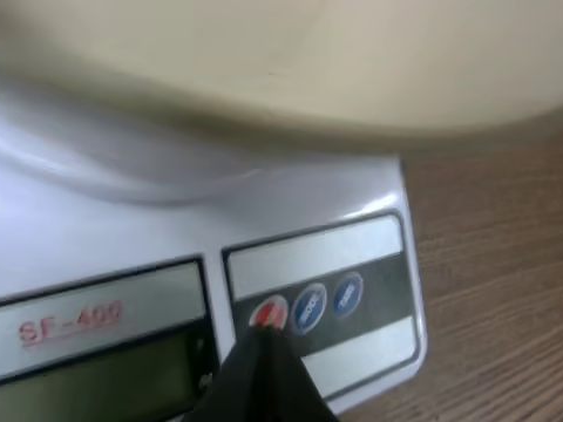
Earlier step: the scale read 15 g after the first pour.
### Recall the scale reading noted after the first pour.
15 g

### How far is the spot at x=370, y=359 away from the red button at x=268, y=308, in centimeters? A rough figure will do. Don't use digits.
Four centimetres.

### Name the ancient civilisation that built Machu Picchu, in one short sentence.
Machu Picchu was built by the Inca.

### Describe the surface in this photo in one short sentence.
It is a brown surface with a wood-like grain.

### Please report the distance between the lens and the red button at x=268, y=308. Use centimeters. A rough figure will do. Don't use digits.
Eleven centimetres.

### Tell me: the spot at x=167, y=339 or the spot at x=431, y=202, which is nearer the camera?
The spot at x=167, y=339.

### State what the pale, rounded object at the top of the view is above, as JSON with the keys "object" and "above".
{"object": "pale rounded object", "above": "white digital scale"}

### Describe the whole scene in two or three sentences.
A white digital scale marked SF-400 sits on a brown, wood-like surface, with a display and a panel of one red and two blue buttons. A blurry, cream-coloured rounded object fills the top of the view. A dark, pointed shape pokes in from the bottom edge, partly covering the scale near the red button.

### What is the true 3D distance from the spot at x=259, y=264 to the spot at x=510, y=172, in centimeters? A rough figure will do. Don't use digits.
Sixteen centimetres.

